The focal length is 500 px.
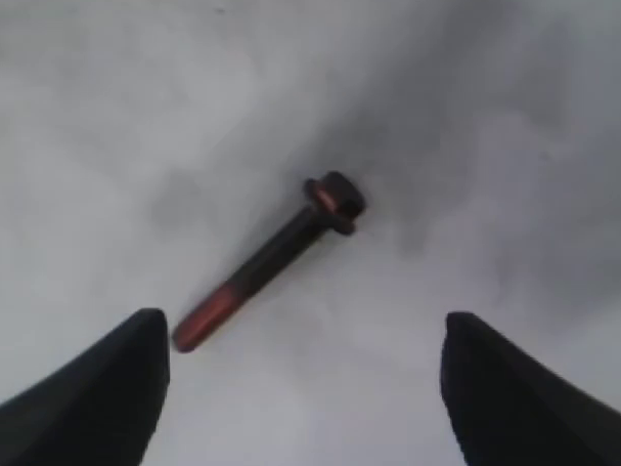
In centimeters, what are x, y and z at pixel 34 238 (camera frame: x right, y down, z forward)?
(-9.2, 0.2, 16.9)

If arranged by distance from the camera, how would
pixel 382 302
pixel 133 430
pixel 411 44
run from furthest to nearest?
pixel 382 302 → pixel 411 44 → pixel 133 430

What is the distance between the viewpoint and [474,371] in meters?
0.103

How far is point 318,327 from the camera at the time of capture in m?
0.167

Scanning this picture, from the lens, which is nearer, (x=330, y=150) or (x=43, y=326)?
(x=330, y=150)

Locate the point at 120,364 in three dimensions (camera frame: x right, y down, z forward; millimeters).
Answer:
(-34, 23, 92)

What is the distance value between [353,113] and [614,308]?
0.100 m

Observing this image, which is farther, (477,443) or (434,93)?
(434,93)

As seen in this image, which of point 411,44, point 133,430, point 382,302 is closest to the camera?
point 133,430

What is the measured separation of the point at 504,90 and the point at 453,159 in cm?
2.4

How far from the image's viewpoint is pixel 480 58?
141mm

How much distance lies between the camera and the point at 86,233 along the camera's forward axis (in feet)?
0.548

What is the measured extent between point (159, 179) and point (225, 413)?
0.276 ft

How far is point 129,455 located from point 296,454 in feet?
0.307

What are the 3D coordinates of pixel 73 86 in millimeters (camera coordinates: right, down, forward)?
(-74, -46, 156)

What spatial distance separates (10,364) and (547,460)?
17.6 centimetres

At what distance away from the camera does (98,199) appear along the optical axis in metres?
0.164

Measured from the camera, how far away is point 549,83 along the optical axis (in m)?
0.141

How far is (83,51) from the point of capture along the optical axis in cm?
15.3

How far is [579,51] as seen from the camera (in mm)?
138

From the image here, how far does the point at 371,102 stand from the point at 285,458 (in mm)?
126

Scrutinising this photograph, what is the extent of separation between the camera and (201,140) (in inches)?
6.13

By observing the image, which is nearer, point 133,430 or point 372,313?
point 133,430
